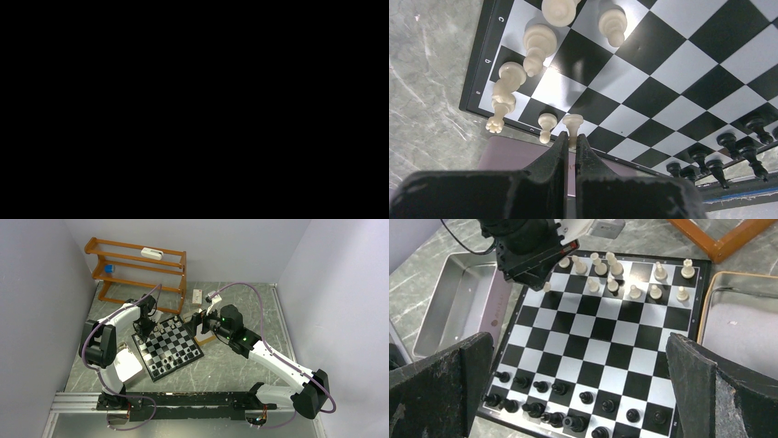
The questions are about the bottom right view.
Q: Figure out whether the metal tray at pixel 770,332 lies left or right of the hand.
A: Right, that's it.
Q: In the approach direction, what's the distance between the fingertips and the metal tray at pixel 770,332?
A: The metal tray at pixel 770,332: 0.127 metres.
